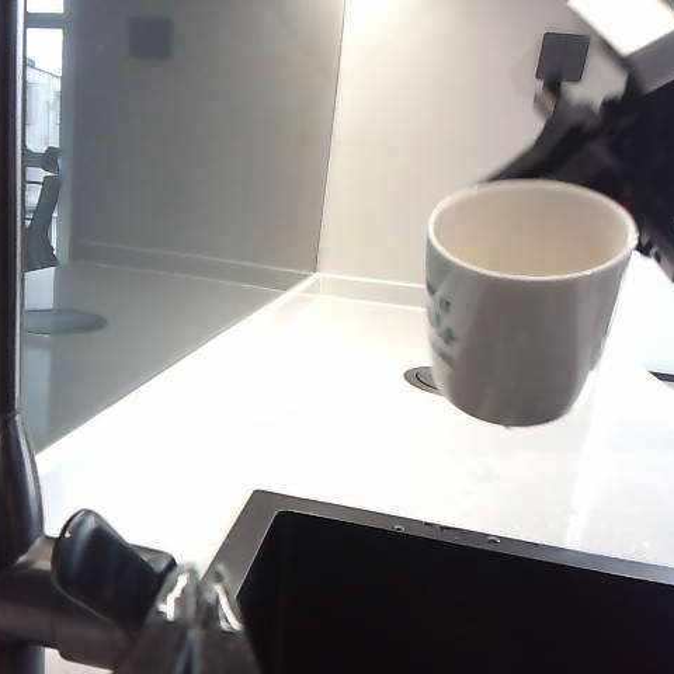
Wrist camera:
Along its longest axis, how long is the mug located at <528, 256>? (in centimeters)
About 12.4 centimeters
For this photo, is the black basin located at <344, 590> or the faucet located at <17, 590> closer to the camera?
The faucet
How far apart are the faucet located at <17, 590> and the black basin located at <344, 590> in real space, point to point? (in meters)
About 0.292 meters
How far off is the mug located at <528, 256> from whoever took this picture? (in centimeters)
About 33.4 centimeters
